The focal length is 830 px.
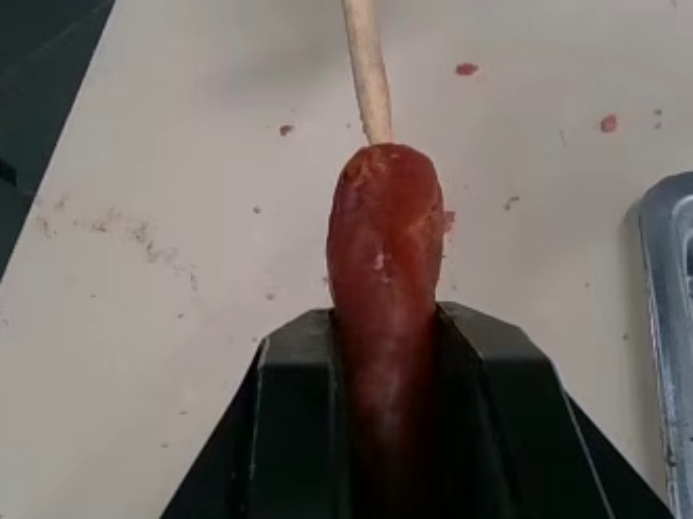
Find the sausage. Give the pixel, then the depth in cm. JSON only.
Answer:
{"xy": [379, 245], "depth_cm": 9.1}

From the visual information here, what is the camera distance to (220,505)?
66 millimetres

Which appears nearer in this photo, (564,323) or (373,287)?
(373,287)

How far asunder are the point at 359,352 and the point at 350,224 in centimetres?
1.5

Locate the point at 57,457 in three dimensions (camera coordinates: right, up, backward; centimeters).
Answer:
(-6.5, -4.4, -18.6)

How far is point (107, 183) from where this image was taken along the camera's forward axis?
22.5cm

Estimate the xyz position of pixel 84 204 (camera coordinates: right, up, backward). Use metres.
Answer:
(-0.070, 0.015, -0.221)

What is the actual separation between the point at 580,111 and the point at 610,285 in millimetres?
56

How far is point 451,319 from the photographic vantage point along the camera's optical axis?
8.9cm

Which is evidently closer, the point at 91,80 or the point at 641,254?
the point at 641,254

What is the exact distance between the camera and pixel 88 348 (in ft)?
0.66

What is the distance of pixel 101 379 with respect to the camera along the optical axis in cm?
19.7

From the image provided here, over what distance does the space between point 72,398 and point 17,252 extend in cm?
4.4

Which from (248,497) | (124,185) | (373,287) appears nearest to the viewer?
(248,497)

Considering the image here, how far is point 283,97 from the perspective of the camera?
243 mm

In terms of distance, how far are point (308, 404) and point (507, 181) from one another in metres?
0.16

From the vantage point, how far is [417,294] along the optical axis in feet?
0.30

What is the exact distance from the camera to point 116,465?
18.7cm
